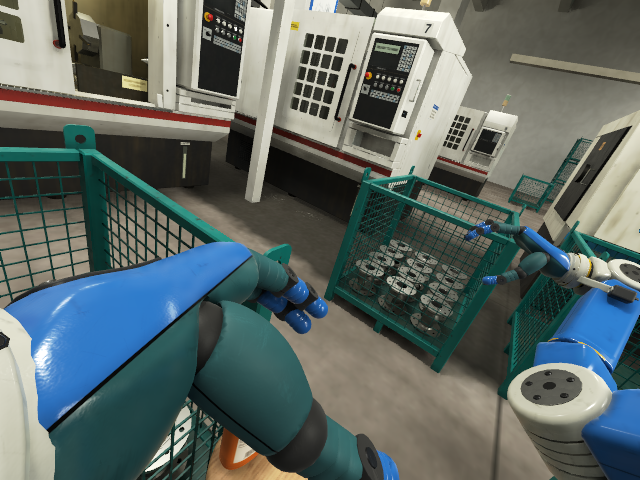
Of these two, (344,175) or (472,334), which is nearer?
(472,334)

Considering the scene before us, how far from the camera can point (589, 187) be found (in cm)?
240.0

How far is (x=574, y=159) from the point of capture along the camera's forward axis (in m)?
10.50

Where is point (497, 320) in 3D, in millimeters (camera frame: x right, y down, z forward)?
(1415, 642, 2235)

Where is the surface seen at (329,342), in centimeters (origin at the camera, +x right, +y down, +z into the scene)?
(5.3, 57.0, 155.9)

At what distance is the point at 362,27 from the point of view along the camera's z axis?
2.41 m

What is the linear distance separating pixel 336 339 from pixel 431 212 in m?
0.86

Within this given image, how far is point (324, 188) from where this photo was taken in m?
3.24

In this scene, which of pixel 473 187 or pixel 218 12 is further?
pixel 473 187

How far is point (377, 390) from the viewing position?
136.3 cm

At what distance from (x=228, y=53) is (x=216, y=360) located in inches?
108.28

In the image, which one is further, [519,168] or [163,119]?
[519,168]

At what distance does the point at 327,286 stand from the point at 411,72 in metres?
1.75

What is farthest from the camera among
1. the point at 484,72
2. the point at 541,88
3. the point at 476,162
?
the point at 484,72

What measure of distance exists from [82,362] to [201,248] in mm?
65

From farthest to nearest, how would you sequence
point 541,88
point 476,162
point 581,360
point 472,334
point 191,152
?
point 541,88 > point 476,162 > point 191,152 > point 472,334 > point 581,360

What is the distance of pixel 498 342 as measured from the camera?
1.97m

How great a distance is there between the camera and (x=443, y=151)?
648.0 centimetres

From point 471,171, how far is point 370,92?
494.1 cm

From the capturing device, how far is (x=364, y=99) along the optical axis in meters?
2.40

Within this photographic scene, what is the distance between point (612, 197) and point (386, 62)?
1.93 meters

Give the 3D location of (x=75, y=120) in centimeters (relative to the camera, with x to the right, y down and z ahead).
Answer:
(-159.9, -78.2, 183.3)

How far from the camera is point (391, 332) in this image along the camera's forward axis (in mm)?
1771
